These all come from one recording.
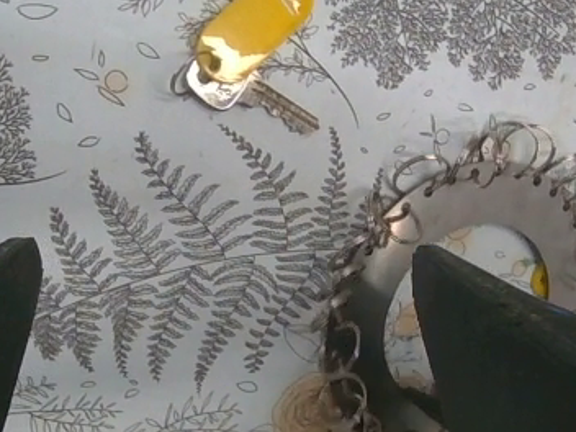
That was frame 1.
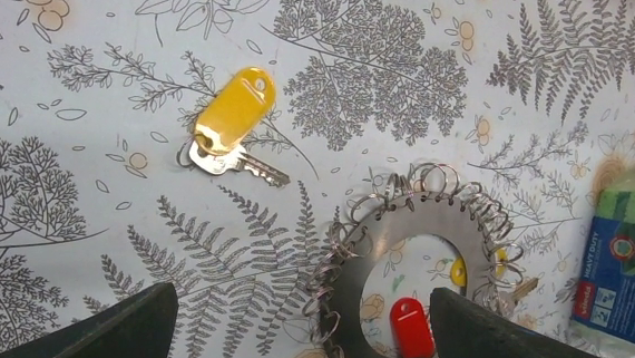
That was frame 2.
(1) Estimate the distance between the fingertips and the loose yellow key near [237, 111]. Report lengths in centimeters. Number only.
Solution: 10.4
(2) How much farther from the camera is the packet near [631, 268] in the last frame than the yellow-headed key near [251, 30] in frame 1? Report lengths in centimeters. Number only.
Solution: 11.4
